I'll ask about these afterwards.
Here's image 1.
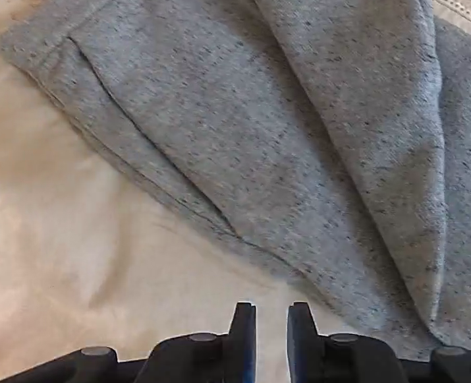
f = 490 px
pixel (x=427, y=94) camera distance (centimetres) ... 20.8
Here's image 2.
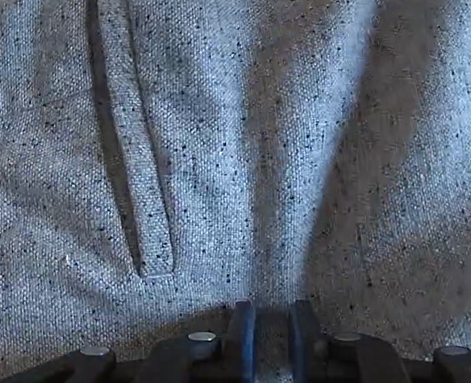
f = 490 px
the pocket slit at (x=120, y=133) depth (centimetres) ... 15.4
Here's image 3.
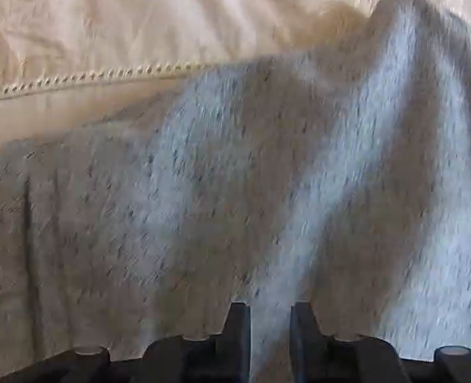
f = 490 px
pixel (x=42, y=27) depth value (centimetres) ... 23.1
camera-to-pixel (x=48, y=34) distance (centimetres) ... 23.0
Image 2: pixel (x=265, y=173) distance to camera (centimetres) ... 15.0
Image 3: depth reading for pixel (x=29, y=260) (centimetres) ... 18.6
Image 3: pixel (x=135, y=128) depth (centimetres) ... 21.0
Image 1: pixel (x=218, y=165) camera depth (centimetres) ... 23.8
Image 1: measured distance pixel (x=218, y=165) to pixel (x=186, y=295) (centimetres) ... 6.4
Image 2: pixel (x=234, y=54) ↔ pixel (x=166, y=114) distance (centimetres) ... 3.1
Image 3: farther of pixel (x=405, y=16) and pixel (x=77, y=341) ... pixel (x=405, y=16)
